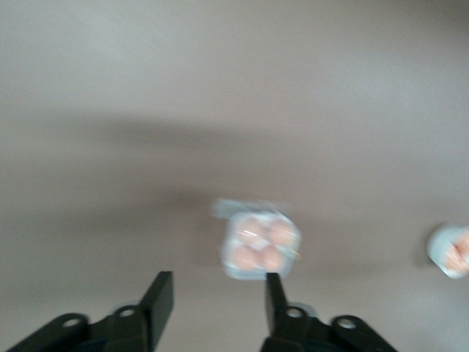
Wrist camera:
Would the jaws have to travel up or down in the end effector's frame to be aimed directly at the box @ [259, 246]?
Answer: down
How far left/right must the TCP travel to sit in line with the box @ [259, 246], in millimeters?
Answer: right 47
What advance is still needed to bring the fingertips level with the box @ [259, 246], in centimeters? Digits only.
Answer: 29.0
